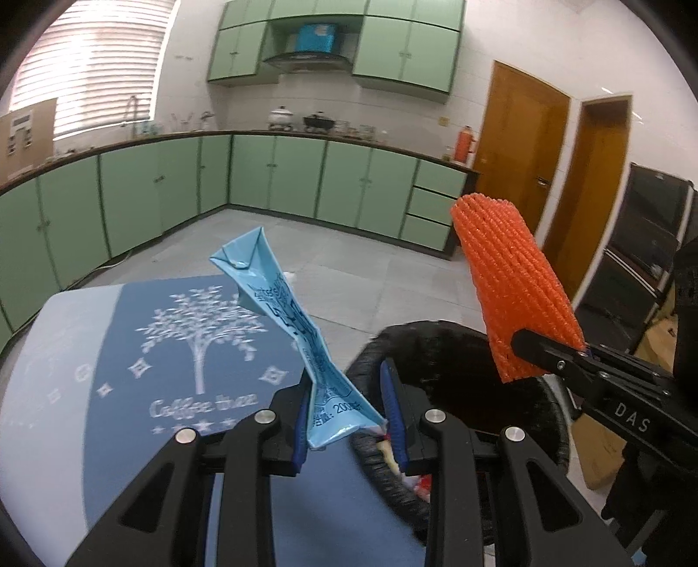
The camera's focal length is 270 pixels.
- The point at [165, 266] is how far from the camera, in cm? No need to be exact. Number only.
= 131
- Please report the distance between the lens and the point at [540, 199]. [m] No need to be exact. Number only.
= 2.00
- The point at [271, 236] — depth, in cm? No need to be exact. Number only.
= 187
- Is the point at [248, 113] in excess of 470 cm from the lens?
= No.
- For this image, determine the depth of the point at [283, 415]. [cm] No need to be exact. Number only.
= 8
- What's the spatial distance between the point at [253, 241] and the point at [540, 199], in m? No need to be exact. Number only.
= 2.84
